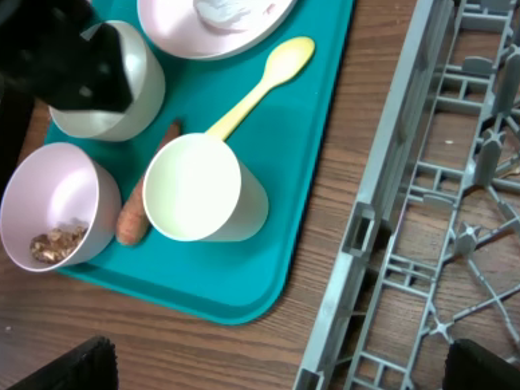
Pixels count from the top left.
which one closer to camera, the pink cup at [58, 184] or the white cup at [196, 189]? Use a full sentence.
Comparing the pink cup at [58, 184] and the white cup at [196, 189], the smaller distance from the camera belongs to the white cup.
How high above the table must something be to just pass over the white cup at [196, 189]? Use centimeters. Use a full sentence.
The top of the white cup at [196, 189] is 8.6 cm above the table.
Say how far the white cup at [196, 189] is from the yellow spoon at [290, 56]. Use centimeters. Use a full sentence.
The vector from the white cup at [196, 189] to the yellow spoon at [290, 56] has a length of 15.7 cm.
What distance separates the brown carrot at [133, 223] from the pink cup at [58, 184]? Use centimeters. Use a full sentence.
Measured point to point, the brown carrot at [133, 223] and the pink cup at [58, 184] are 11.1 cm apart.
